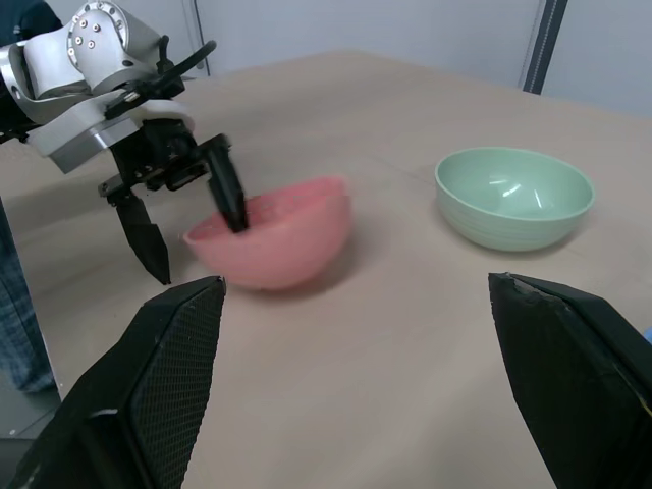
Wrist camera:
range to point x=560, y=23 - 828 millimeters
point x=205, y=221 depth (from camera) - 329 millimeters
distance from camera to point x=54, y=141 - 243 millimeters
